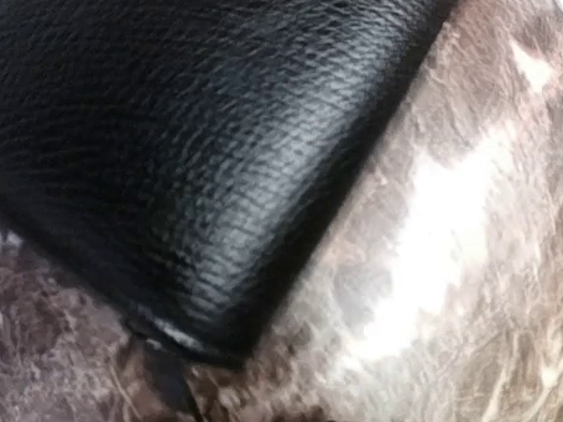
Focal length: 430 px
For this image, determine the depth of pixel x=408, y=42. Estimated at 79 millimetres.
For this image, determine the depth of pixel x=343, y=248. Estimated at 99 millimetres.
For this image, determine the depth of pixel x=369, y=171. Estimated at 101 millimetres.
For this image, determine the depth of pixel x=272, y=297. Estimated at 75 millimetres.
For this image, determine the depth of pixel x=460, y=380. Estimated at 101 millimetres.
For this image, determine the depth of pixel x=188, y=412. Estimated at 94 millimetres.
